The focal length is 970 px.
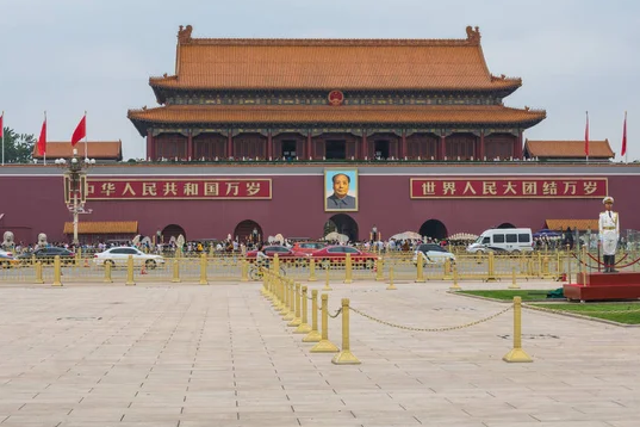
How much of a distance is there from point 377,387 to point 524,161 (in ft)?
145

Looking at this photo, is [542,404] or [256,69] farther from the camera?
[256,69]

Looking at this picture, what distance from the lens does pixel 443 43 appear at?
5886 centimetres

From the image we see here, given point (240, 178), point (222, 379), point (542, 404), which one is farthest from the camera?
point (240, 178)

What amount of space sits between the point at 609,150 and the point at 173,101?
1021 inches

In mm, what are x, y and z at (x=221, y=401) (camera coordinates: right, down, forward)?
(-959, 1820, 9416)

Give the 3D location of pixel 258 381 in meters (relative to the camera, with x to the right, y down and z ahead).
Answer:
(-0.68, 1.84, 10.69)

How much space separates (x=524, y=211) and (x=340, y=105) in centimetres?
1179

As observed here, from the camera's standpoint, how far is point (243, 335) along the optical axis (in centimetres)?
1549

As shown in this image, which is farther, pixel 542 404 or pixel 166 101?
pixel 166 101

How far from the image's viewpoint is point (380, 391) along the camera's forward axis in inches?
392

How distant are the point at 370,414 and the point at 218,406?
146 cm

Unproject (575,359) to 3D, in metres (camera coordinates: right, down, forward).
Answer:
(3.21, 1.83, 12.27)

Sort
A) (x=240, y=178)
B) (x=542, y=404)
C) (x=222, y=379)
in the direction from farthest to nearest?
(x=240, y=178) → (x=222, y=379) → (x=542, y=404)

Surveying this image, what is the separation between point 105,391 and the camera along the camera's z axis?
9.99 meters

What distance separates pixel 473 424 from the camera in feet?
27.2

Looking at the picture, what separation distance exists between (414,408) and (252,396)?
5.52 feet

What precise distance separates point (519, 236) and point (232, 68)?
19.8 metres

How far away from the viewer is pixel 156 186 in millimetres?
51114

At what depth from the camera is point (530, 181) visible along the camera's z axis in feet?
173

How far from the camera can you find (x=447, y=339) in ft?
48.4

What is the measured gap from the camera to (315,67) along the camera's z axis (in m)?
56.7
